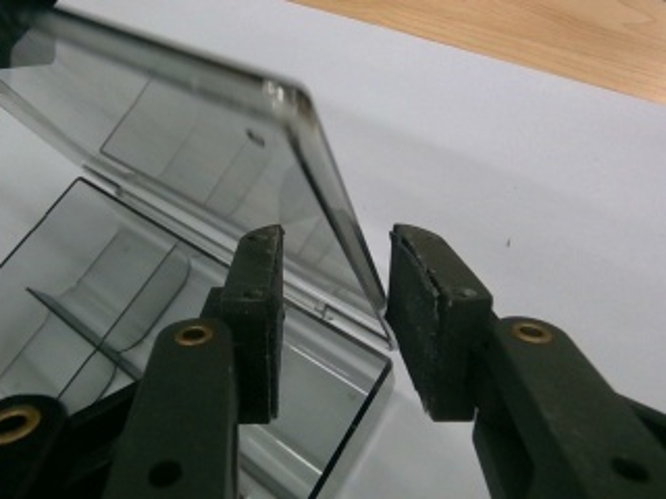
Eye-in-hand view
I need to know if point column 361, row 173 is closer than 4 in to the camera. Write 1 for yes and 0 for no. 0
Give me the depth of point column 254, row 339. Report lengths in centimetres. The depth is 7.3 cm.
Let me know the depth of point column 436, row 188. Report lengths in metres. I'd say 0.234 m.
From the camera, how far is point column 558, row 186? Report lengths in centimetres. About 22.2 cm from the camera.
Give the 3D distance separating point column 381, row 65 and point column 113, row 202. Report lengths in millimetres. roughly 180 mm
